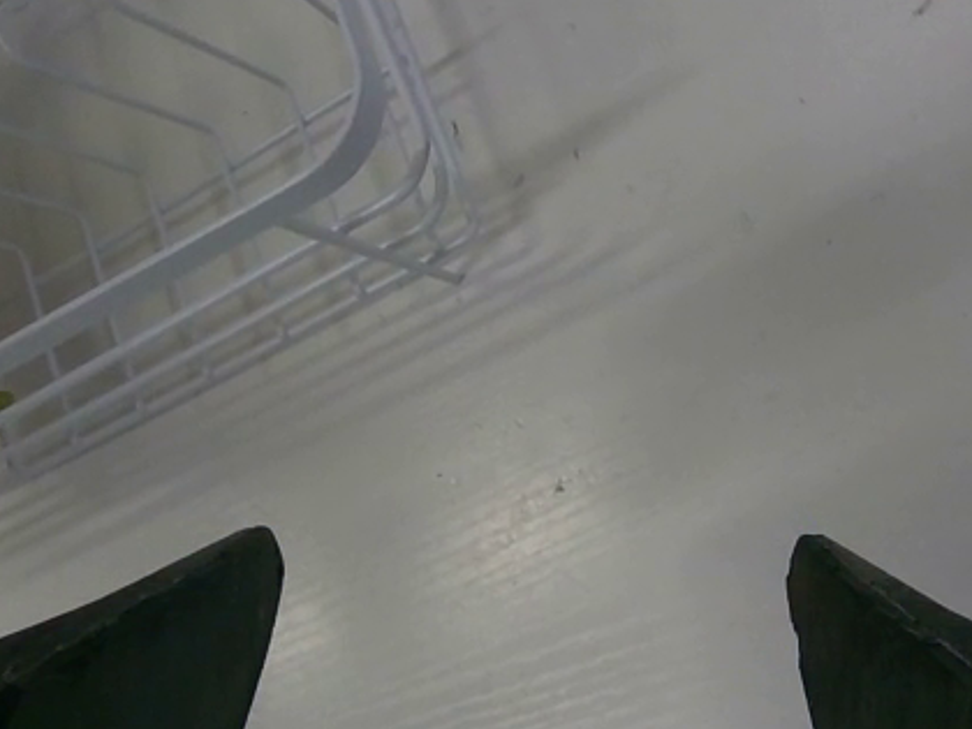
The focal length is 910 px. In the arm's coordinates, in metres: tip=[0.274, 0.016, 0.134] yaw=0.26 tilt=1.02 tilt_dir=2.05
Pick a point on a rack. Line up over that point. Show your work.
Rack: pixel (177, 82)
Going straight down, the gripper lands at: (692, 550)
Gap right in the image ≈ -0.186 m
Gap up in the image ≈ 0.169 m
Image right, in the arm's axes = (cos(yaw), sin(yaw)) = (cos(0.26), sin(0.26)) = (0.966, 0.257)
Image up, in the arm's axes = (-sin(yaw), cos(yaw)) = (-0.257, 0.966)
Move = gap right × image right + gap up × image up = -0.186 × (0.966, 0.257) + 0.169 × (-0.257, 0.966) = (-0.223, 0.115) m
Goal = tip + move = (0.274, 0.016) + (-0.223, 0.115) = (0.051, 0.131) m
Distance to move = √((-0.223)² + 0.115²) = 0.251 m
Lined up to begin with (within 0.02 m)? 0.251 ≥ 0.02, so no
